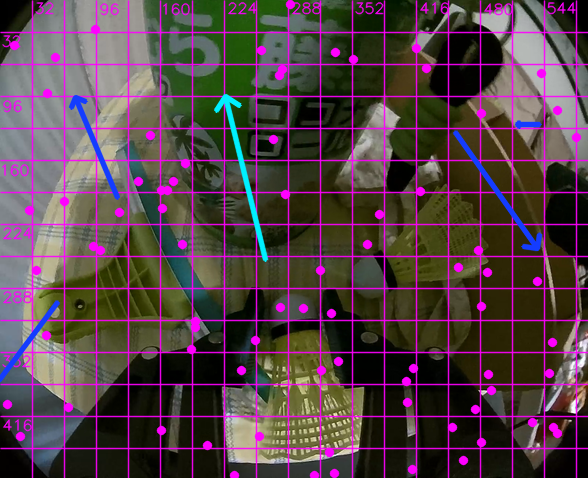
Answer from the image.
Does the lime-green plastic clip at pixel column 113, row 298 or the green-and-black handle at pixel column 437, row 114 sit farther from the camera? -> The lime-green plastic clip
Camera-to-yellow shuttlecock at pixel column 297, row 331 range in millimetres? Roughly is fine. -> 101 millimeters
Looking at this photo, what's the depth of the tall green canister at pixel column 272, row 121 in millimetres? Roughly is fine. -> 57 millimeters
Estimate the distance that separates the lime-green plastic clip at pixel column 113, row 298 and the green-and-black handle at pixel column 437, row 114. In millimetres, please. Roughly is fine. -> 169 millimeters
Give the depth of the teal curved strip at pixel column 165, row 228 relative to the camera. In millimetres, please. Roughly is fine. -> 127 millimeters
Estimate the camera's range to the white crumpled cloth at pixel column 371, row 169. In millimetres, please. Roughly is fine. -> 155 millimeters
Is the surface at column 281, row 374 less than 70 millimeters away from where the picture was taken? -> No
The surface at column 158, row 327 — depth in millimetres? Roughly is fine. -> 108 millimeters
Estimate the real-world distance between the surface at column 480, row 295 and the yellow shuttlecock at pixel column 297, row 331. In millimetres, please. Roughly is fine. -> 136 millimeters
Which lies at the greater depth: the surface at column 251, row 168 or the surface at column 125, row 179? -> The surface at column 125, row 179
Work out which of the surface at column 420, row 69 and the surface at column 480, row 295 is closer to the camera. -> The surface at column 480, row 295
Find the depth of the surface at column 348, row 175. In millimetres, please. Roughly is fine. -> 160 millimeters
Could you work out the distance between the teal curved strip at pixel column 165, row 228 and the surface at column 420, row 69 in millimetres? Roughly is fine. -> 295 millimeters
